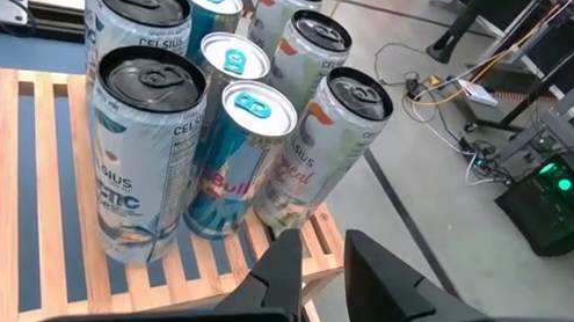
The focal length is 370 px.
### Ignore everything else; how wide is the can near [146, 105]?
53 millimeters

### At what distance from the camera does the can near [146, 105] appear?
180 millimeters

